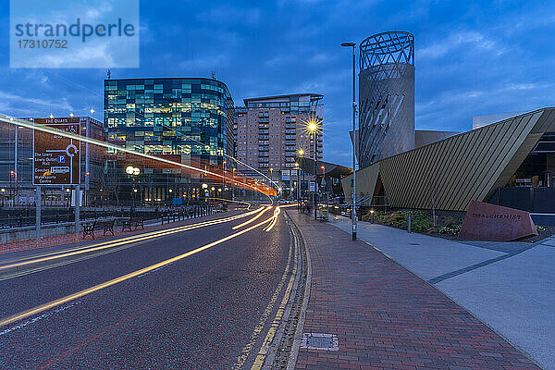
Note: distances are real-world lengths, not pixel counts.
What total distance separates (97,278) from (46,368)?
495cm

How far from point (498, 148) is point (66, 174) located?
23.4 meters

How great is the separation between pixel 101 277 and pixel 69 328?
3.81 metres

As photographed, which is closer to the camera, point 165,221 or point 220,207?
point 165,221

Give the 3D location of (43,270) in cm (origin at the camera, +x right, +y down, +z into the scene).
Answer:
(-700, 255, 968)

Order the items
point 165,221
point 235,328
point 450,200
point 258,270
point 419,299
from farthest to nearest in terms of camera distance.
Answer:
point 165,221 → point 450,200 → point 258,270 → point 419,299 → point 235,328

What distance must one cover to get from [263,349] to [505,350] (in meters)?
3.36

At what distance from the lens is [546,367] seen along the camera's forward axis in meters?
3.99

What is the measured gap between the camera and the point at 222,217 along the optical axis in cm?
3728

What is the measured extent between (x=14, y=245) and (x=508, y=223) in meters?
23.0

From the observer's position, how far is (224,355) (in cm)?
445

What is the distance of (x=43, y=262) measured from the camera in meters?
10.5

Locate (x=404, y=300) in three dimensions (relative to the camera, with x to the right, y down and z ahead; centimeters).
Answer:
(260, 236, 664)

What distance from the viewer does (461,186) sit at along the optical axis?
21281mm

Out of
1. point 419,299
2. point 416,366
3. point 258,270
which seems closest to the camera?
point 416,366

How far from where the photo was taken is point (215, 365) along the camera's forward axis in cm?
418

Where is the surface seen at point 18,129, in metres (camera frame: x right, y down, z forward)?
(-56.86, -12.10, 71.31)

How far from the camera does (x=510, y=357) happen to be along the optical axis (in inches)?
168

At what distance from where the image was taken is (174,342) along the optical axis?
485cm

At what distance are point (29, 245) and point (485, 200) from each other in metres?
23.9

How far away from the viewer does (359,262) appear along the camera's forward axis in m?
10.5

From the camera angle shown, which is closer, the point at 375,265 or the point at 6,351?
the point at 6,351

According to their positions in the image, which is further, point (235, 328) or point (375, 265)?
point (375, 265)
